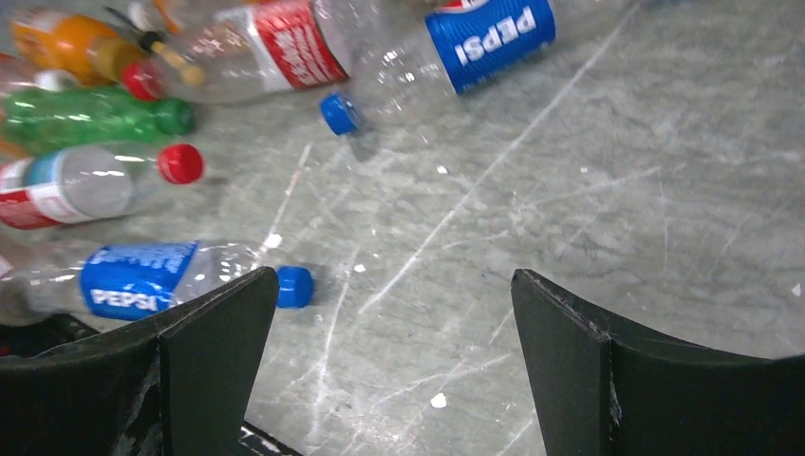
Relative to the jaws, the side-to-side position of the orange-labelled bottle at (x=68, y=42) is 31.8 cm to the left.
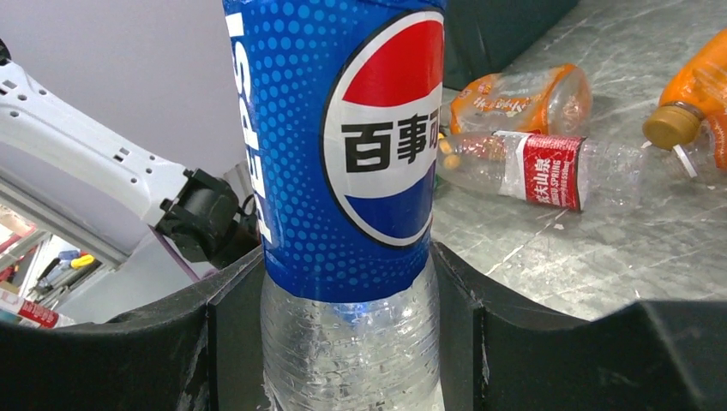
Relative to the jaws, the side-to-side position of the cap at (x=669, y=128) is 27.2 cm to the right.
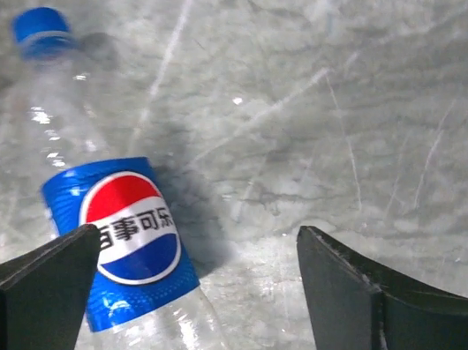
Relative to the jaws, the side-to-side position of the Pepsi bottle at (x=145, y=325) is 2.4 cm to the left.
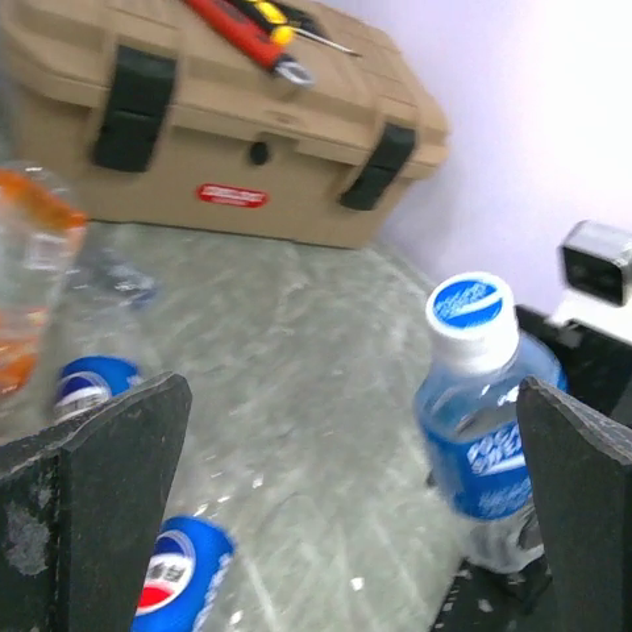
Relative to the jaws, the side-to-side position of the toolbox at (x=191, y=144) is 16.6 cm to the left.
